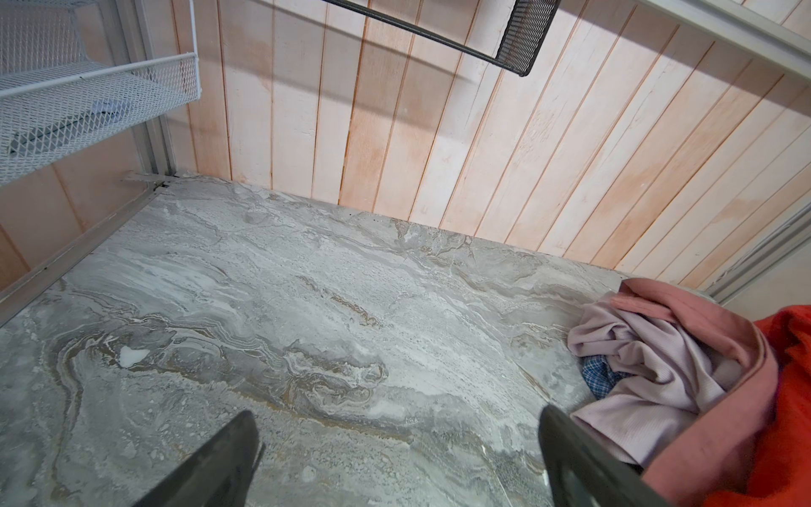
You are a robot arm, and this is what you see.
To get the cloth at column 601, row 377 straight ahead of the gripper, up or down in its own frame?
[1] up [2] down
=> [2] down
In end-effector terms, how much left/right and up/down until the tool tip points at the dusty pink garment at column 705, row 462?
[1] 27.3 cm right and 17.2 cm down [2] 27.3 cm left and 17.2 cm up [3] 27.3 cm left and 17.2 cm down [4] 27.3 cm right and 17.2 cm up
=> [1] 27.3 cm right and 17.2 cm down
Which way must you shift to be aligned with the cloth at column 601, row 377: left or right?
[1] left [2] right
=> [2] right
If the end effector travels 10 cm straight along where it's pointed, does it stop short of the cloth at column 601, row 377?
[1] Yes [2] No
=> [1] Yes
